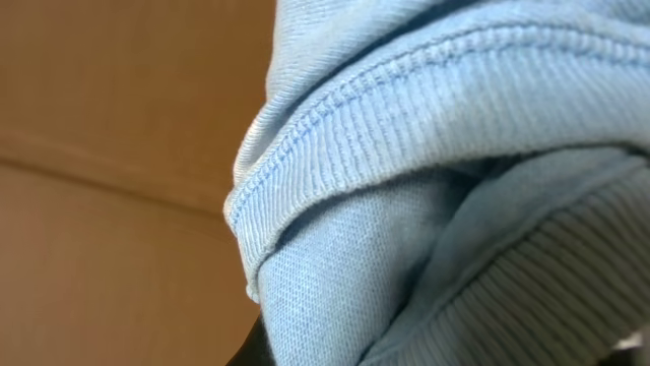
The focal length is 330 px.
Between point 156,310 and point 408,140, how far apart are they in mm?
465

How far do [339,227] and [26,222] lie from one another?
1.437 ft

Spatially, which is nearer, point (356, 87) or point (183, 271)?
point (356, 87)

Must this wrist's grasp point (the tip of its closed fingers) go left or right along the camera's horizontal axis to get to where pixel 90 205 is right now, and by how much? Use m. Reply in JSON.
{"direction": "left", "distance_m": 0.274}

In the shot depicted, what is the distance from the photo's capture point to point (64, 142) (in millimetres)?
336

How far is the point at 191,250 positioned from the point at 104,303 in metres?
0.113

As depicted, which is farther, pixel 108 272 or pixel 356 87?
pixel 108 272

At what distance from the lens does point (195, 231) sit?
445 millimetres

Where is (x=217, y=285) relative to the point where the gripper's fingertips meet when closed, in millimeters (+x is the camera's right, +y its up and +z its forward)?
(-152, -109, 369)

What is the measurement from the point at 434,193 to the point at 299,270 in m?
0.032

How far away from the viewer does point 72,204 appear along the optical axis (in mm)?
374

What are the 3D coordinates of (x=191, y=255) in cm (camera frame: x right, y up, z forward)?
(-18.2, -9.7, 44.4)

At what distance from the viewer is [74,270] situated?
0.377 metres

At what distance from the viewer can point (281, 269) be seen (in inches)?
2.76

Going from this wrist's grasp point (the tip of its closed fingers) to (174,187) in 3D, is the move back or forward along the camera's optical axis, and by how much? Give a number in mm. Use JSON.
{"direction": "forward", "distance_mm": 304}

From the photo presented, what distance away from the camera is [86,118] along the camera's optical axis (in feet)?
1.039

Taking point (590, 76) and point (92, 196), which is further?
point (92, 196)

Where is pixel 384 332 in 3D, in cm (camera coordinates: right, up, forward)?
(1.2, -3.0, 6.5)

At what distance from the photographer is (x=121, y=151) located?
0.348 metres

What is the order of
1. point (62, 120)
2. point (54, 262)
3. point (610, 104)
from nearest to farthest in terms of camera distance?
point (610, 104), point (62, 120), point (54, 262)

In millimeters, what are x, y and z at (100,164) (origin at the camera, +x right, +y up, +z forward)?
(-249, 21, 361)

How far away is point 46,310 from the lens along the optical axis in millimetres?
367

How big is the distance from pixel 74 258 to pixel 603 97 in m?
0.477

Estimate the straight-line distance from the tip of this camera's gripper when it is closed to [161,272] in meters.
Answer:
0.401

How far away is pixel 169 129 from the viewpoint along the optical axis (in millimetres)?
332

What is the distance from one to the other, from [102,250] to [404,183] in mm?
438

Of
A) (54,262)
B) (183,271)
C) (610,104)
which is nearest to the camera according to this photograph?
(610,104)
